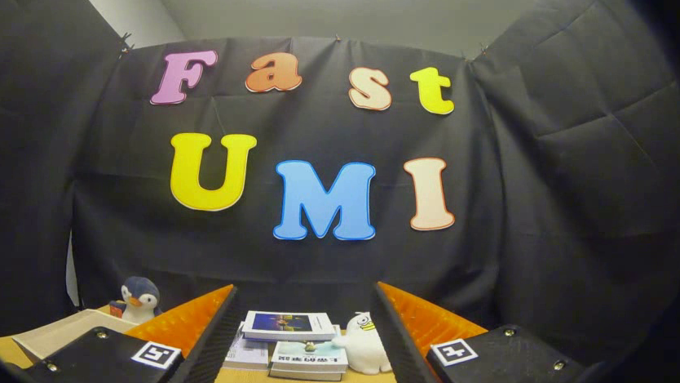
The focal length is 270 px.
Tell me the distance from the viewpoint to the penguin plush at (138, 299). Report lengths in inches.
18.3 in.
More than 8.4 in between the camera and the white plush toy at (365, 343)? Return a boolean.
True
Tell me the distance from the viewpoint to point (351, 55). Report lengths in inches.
45.1 in.
